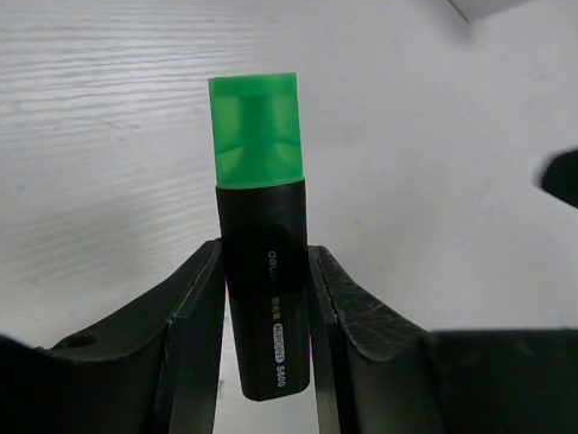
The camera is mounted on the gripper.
true distance the spot at pixel (134,29) to the spot at pixel (251,150)	13.2 cm
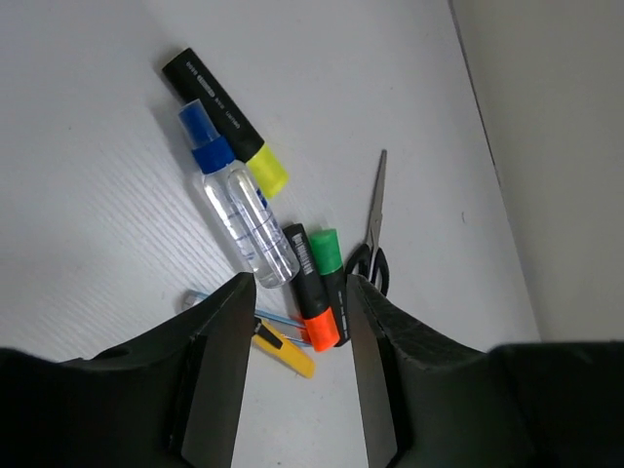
true distance the spot at pixel (392,243) to the spot at pixel (577,72)	29.8 cm
